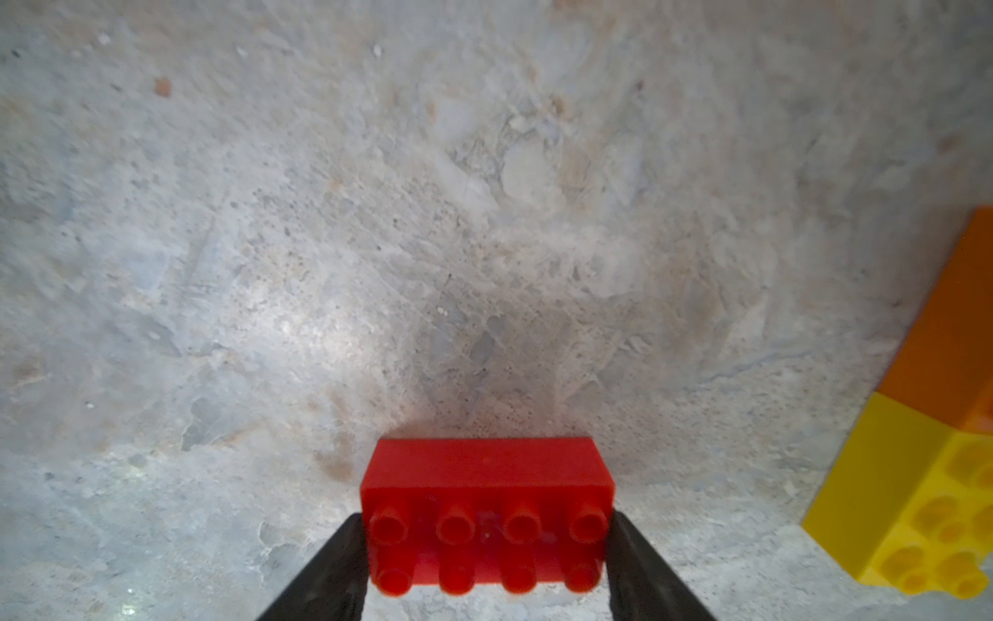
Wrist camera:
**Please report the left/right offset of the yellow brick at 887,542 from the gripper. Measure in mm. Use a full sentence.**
The sideways correction needed to align the end effector with the yellow brick at 887,542 is 106 millimeters to the right.

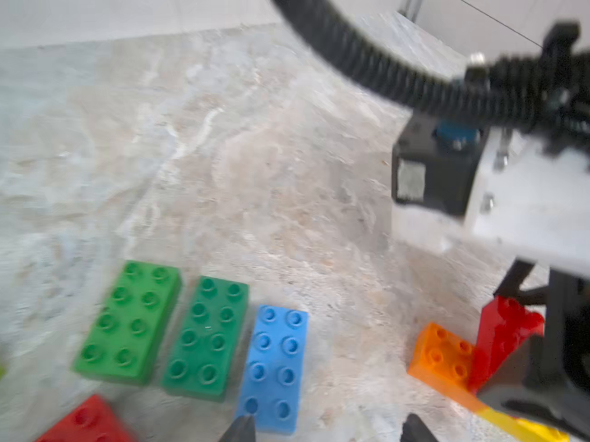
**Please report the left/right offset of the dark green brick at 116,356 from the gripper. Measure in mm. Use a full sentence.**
The sideways correction needed to align the end effector with the dark green brick at 116,356 is 106 millimeters to the left.

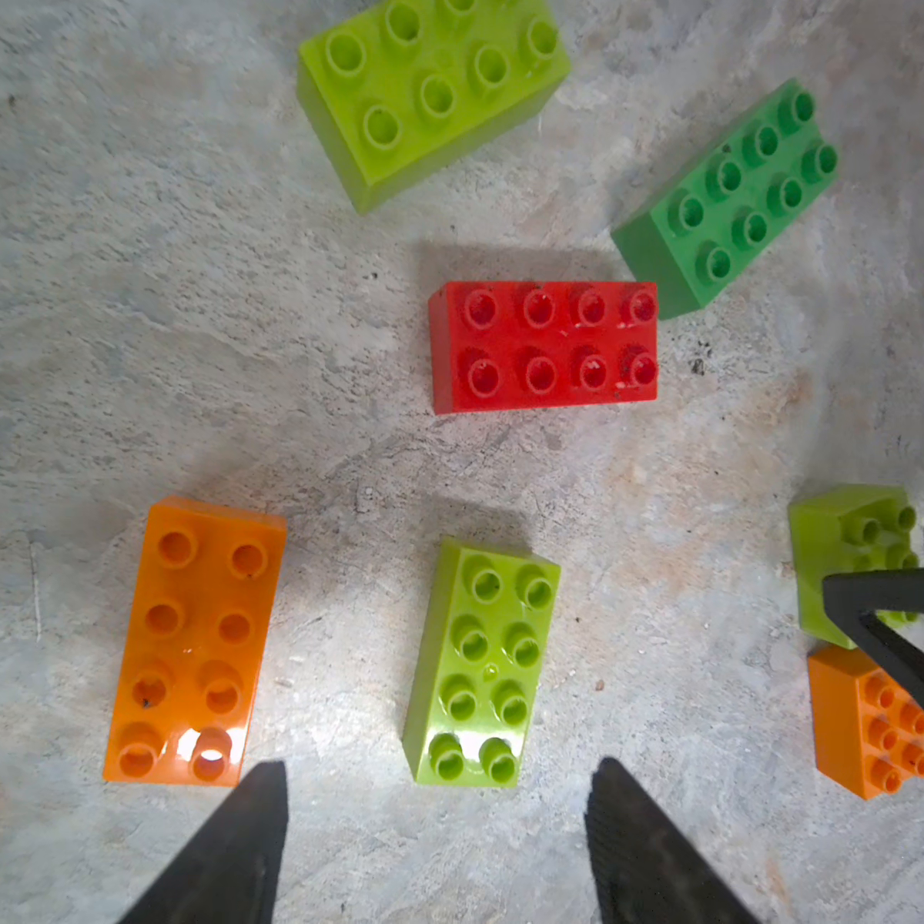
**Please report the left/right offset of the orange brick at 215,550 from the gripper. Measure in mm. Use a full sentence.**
The sideways correction needed to align the end effector with the orange brick at 215,550 is 52 millimeters to the left.

